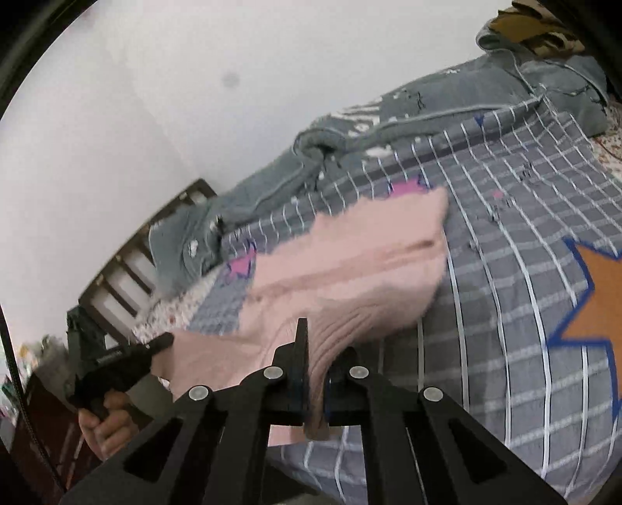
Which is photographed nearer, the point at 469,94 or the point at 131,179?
the point at 469,94

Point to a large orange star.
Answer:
(599,295)

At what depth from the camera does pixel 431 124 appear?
428 millimetres

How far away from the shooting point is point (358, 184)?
0.560 metres

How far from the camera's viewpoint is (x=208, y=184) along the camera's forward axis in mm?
1299

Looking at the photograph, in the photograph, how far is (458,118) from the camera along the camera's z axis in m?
0.380

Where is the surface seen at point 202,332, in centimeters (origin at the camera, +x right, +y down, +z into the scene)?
(-26.5, 15.8, 50.1)

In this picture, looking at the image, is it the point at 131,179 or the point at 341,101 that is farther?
the point at 131,179

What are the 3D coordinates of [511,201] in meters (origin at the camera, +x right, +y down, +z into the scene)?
(0.284, -0.092, 0.254)

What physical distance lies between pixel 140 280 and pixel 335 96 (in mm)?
1171

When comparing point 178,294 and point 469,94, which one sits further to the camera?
point 178,294

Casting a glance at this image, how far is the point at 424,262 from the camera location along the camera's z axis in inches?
11.00

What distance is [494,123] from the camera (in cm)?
32.5

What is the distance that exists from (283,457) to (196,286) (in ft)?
2.498

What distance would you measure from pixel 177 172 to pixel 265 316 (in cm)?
123.8

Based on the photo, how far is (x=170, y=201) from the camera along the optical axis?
107.8 centimetres

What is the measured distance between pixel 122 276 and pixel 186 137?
83.2 centimetres

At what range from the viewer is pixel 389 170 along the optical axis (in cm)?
50.7
